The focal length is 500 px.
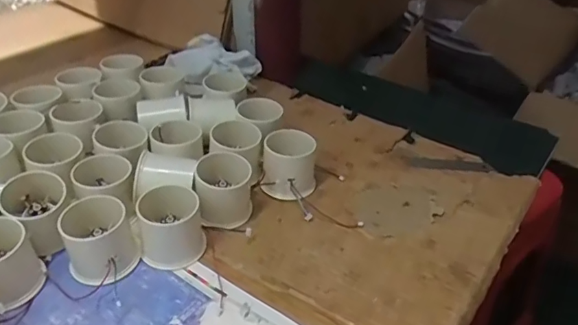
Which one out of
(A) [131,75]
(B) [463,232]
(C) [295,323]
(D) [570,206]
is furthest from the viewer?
(D) [570,206]

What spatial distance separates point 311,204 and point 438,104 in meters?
0.29

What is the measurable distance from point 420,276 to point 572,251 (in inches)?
42.25

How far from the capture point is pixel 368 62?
1.07 m

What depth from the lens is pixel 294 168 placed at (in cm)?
48.5

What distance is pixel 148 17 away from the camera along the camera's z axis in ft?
2.42

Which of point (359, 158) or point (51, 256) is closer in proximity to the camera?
point (51, 256)

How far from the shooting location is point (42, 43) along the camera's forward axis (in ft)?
2.51

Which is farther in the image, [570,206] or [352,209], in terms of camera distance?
[570,206]

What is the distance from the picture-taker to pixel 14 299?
38.0 centimetres

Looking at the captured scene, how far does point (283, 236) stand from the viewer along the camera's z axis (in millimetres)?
453

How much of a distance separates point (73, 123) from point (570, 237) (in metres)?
1.22

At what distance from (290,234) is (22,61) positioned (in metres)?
0.53

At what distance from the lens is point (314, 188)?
20.18 inches

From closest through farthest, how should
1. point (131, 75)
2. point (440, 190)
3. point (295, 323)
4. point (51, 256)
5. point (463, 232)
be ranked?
point (295, 323) → point (51, 256) → point (463, 232) → point (440, 190) → point (131, 75)

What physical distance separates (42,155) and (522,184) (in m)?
0.48

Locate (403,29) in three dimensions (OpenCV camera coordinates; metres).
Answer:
(0.265, -0.309, 1.158)

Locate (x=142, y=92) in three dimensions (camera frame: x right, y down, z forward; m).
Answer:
(-0.164, -0.078, 0.560)

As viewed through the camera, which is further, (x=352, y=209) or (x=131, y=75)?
(x=131, y=75)

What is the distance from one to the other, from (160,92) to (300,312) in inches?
11.93

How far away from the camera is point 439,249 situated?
1.447 feet

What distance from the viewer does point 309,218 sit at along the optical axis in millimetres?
469

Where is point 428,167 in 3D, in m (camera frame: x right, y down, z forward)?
(0.153, 0.006, 0.549)
